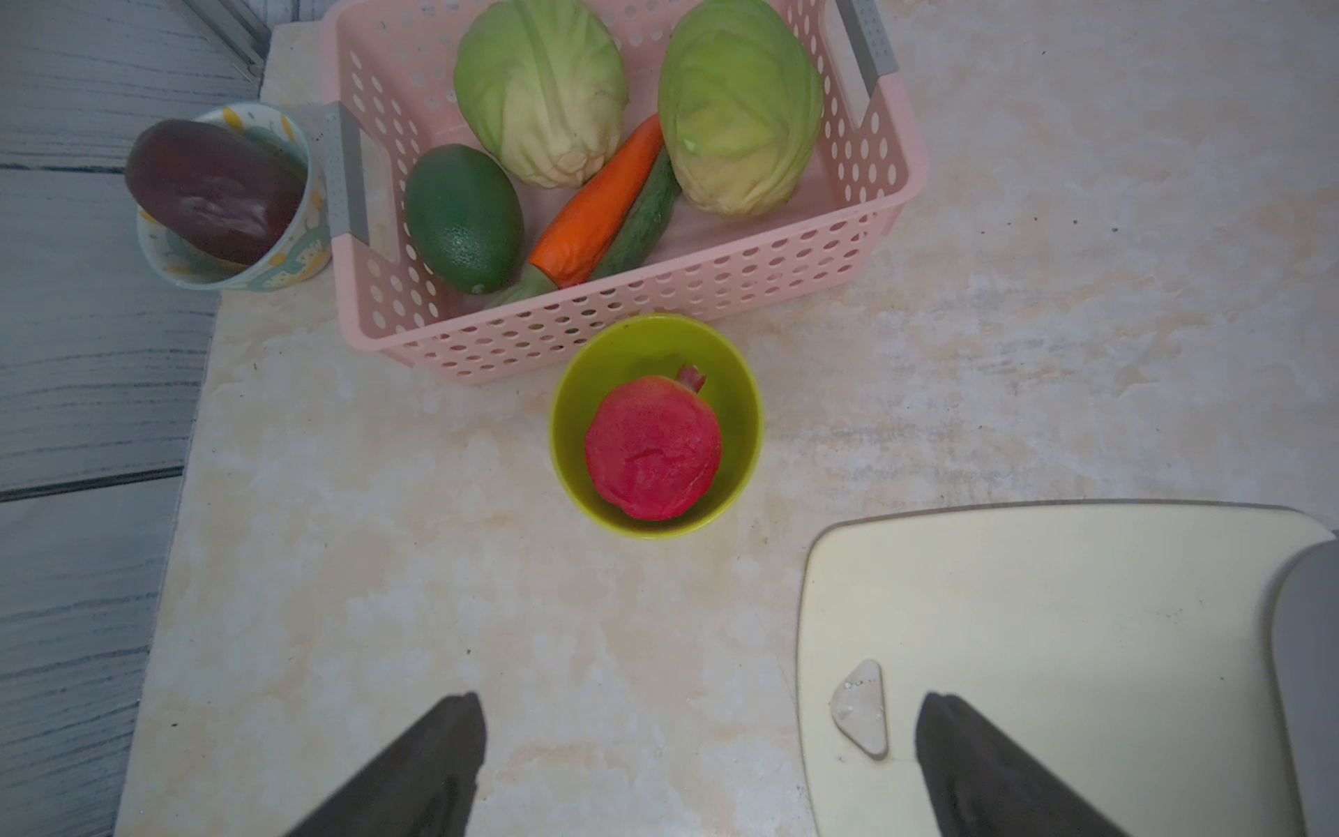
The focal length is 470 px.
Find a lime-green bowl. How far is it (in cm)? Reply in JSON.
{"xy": [648, 344], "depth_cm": 26.1}
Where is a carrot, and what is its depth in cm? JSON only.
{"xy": [574, 242], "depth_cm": 28.1}
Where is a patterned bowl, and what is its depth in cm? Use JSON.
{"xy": [295, 259], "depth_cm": 29.7}
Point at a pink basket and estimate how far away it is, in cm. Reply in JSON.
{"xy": [722, 266], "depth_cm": 23.6}
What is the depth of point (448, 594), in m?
0.280
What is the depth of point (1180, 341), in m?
0.267
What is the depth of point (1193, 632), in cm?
23.9
